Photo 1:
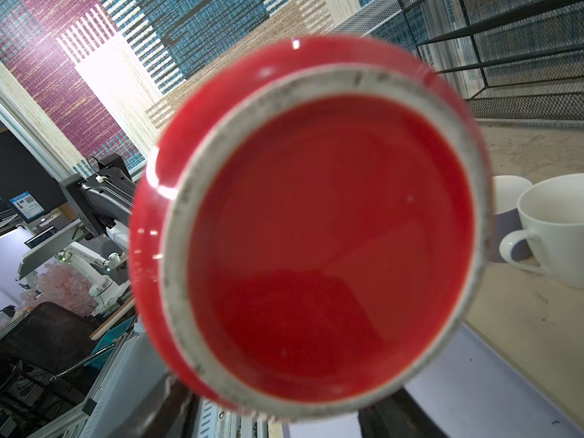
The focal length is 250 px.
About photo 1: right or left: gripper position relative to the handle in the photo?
left

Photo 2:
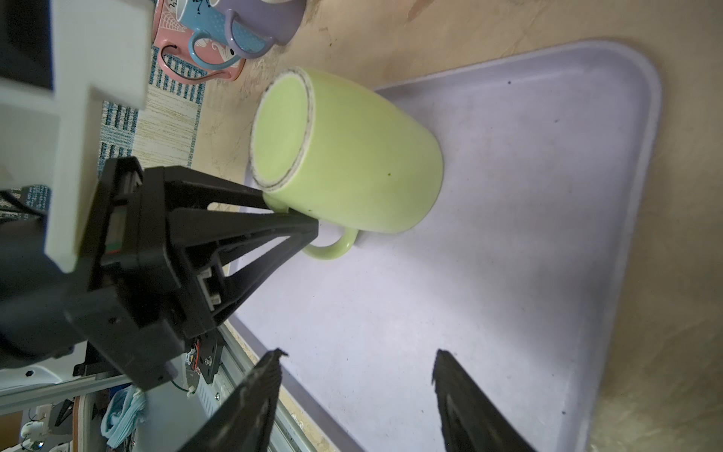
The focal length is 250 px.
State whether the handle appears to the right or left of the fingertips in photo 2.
left

